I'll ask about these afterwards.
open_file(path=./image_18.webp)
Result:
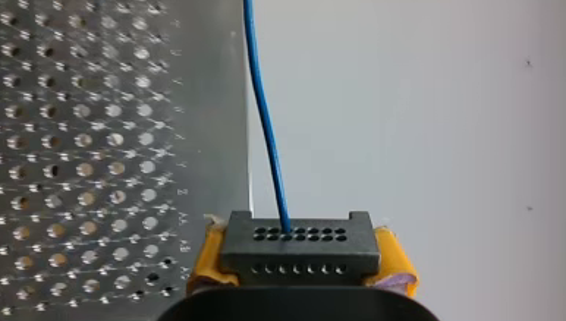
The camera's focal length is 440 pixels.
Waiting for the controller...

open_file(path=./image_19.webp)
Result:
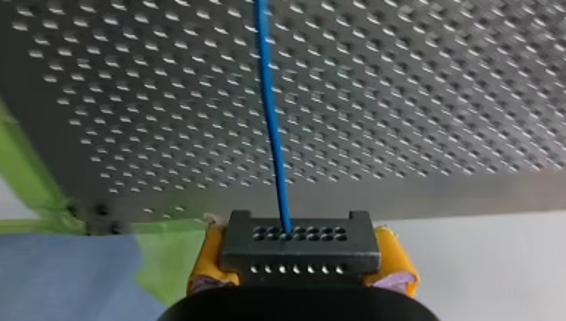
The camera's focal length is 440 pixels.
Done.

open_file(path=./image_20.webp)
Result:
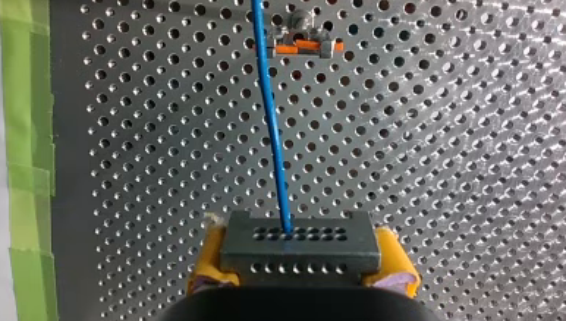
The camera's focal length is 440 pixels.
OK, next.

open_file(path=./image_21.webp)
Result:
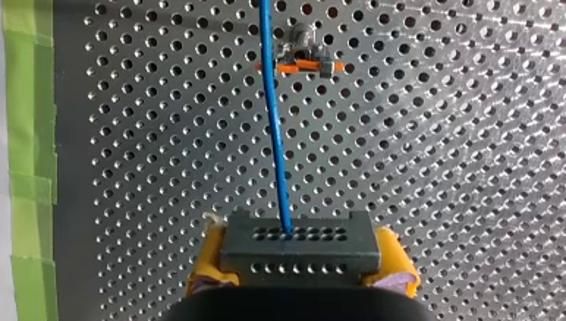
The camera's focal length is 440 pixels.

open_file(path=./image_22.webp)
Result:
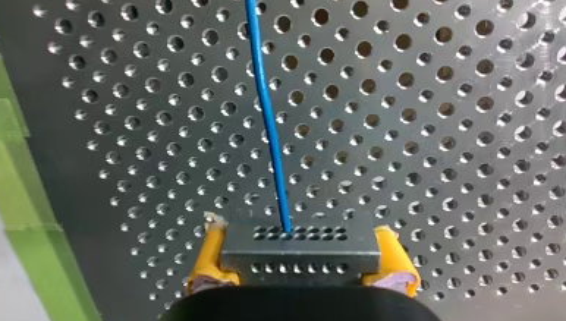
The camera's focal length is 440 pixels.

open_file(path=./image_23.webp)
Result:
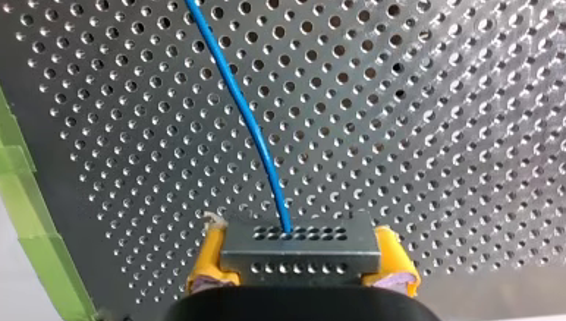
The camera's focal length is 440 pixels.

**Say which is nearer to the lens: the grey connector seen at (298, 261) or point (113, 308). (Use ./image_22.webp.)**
the grey connector seen at (298, 261)

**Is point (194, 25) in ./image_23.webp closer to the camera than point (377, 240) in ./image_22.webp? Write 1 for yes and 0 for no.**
0

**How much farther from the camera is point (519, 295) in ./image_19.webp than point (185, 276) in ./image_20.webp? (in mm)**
393 millimeters

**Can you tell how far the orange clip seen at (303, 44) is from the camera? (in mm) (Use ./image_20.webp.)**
approx. 196 millimeters

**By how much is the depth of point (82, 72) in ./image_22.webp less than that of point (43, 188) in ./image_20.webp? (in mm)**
155 millimeters

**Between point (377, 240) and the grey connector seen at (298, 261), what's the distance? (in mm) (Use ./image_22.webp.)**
approx. 22 millimeters

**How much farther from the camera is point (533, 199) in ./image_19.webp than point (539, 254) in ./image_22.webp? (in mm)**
147 millimeters

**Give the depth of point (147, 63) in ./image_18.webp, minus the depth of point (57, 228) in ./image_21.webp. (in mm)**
-113 millimeters

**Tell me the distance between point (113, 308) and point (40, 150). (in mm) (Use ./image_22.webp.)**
approx. 131 millimeters

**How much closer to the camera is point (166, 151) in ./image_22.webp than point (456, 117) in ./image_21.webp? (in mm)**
92 millimeters

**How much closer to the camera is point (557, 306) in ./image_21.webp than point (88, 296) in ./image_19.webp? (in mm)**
182 millimeters

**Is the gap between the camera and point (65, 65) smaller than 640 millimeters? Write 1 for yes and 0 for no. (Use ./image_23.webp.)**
1

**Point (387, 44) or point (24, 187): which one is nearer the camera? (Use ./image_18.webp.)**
point (24, 187)

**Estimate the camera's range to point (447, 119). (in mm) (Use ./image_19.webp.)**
approx. 350 millimeters

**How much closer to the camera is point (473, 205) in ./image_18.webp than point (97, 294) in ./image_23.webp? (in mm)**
62 millimeters

